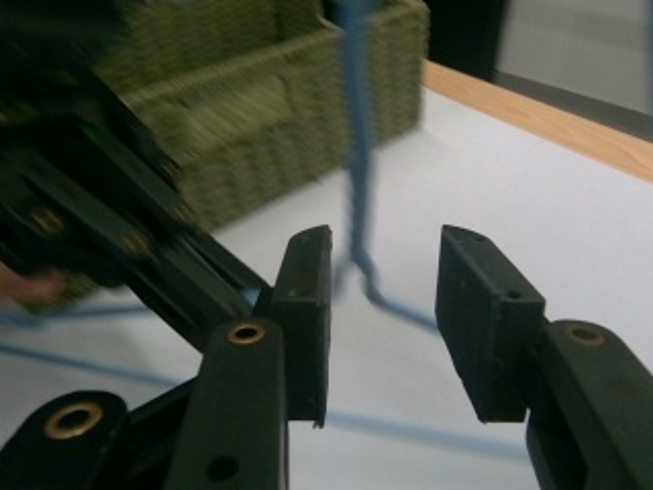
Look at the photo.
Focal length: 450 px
distance from camera to point (105, 382) (cm)? Format: JSON
Answer:
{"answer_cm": 27.4}
distance from camera to point (188, 150) (cm)? Format: JSON
Answer:
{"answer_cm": 31.5}
distance from camera to point (576, 225) (cm)? Format: JSON
Answer:
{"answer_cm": 33.0}
